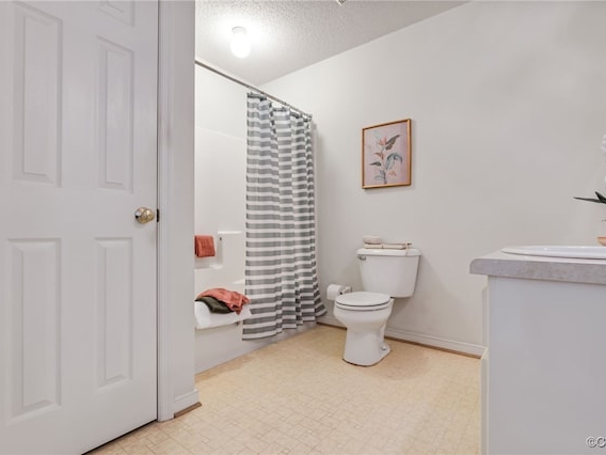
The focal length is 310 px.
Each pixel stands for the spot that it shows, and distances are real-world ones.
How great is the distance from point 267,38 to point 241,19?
0.26 m

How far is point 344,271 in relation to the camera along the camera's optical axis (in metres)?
2.63

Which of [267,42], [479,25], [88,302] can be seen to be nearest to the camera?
[88,302]

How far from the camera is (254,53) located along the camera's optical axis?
2.59m

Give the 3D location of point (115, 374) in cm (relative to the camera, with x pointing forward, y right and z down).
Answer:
(124, -73, 57)

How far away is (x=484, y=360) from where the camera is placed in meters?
0.88

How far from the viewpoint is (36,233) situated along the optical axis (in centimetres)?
105

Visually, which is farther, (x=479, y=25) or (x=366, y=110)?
(x=366, y=110)

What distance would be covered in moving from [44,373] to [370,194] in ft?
6.96

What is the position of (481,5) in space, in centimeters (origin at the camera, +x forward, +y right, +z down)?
(199, 116, -143)

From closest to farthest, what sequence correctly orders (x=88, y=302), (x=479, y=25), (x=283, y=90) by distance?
(x=88, y=302) → (x=479, y=25) → (x=283, y=90)

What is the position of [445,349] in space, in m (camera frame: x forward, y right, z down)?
(2.11, 0.98, 0.84)

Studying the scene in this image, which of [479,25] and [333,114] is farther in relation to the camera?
[333,114]

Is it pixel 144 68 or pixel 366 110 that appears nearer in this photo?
pixel 144 68

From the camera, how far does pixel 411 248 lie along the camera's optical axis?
2.24 metres

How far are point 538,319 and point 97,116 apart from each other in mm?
1500

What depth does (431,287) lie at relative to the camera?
7.18 feet

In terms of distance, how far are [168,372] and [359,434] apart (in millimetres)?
845

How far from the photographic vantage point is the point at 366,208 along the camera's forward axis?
2.49 meters

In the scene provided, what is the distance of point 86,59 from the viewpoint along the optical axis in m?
1.16

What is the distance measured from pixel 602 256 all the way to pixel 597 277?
127 mm

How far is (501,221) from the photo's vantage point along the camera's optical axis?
1.92 metres

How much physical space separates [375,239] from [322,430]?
1322 mm
